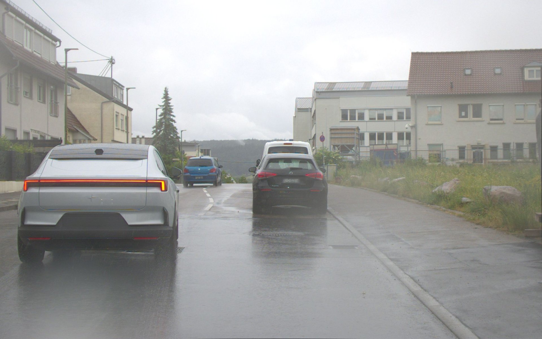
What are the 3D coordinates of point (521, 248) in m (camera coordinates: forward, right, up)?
(13.95, 3.64, -1.17)

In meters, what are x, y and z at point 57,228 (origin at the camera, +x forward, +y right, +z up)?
(11.22, -2.46, -0.72)

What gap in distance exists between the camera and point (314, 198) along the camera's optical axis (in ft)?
73.7

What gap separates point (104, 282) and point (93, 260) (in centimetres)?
29

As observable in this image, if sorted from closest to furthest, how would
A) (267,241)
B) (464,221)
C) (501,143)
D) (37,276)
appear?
(37,276)
(464,221)
(267,241)
(501,143)

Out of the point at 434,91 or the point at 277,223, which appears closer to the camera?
the point at 277,223

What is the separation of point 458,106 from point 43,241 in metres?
69.3

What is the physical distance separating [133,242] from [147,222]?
0.95 feet

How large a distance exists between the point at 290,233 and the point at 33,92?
3344cm

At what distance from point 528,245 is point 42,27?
43.3m

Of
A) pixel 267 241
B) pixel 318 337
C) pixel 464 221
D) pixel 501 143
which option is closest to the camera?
pixel 318 337

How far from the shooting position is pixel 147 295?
11307 millimetres

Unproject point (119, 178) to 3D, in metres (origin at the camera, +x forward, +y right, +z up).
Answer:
(11.38, -1.76, -0.15)

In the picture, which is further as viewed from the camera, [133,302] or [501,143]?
[501,143]

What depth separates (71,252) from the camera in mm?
11350

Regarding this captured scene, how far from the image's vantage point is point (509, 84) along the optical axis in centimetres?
7746

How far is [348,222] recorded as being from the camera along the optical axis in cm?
2000

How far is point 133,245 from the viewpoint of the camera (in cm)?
1147

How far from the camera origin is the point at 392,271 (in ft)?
40.1

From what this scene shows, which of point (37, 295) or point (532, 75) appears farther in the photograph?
point (532, 75)

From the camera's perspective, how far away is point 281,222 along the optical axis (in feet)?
73.8

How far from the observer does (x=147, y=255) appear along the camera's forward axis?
11776mm

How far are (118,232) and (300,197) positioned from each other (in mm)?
11465
